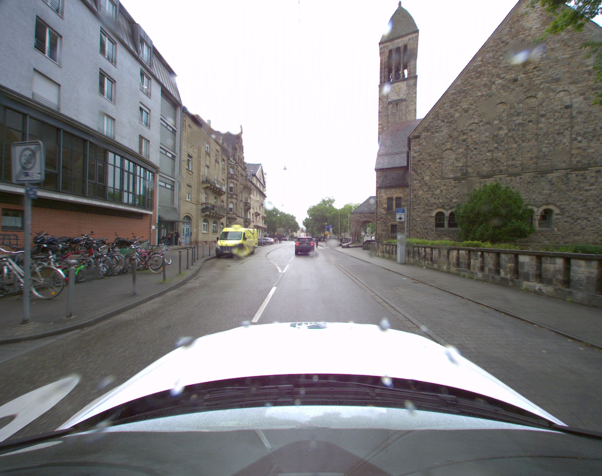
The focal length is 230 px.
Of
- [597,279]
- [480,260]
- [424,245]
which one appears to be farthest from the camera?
[424,245]

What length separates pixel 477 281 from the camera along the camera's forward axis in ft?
24.7

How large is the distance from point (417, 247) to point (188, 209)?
2527 cm

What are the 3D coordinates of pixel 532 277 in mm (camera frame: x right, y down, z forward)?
(6024, 1077, 5965)

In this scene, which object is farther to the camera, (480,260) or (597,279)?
(480,260)

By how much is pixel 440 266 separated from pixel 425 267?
3.44ft

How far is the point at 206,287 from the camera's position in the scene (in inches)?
277

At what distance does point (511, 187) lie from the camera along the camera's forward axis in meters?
17.4

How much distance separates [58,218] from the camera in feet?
41.9

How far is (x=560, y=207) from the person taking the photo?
53.6 ft

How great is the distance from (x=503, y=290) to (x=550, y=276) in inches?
40.0

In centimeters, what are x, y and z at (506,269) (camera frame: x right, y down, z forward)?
(602, 97, 673)

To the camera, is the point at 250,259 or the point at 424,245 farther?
the point at 250,259

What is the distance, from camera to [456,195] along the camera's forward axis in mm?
18991

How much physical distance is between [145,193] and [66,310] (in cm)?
1737

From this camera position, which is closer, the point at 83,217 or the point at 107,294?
the point at 107,294

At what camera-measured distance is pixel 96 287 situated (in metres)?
6.13

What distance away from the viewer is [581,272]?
492 cm

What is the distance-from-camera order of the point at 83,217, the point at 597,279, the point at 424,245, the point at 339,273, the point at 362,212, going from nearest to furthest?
the point at 597,279 → the point at 339,273 → the point at 424,245 → the point at 83,217 → the point at 362,212

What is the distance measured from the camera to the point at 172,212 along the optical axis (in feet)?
80.5

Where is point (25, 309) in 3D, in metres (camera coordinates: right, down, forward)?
(-5.40, 1.38, 4.35)

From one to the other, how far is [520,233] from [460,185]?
564 centimetres

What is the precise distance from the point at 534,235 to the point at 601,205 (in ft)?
13.3
